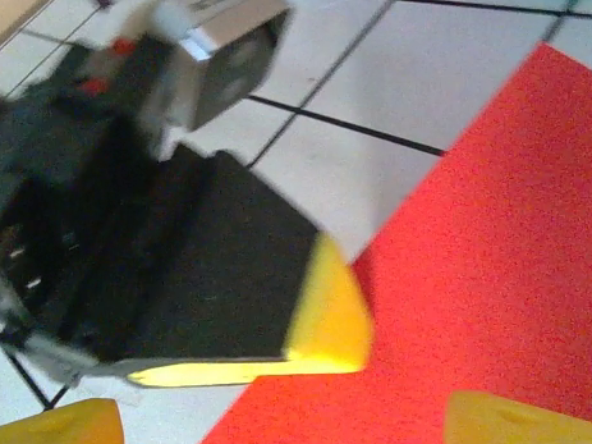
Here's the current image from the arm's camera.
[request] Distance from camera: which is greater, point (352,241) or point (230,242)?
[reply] point (352,241)
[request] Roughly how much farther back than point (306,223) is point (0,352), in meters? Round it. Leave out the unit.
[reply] 0.13
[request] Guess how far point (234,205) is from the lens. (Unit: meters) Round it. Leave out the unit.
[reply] 0.13
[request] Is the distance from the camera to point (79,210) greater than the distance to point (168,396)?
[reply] nope
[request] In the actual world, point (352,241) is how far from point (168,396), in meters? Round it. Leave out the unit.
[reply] 0.10
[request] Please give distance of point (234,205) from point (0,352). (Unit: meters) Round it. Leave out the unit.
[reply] 0.21
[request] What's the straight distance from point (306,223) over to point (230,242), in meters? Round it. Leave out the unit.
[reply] 0.02
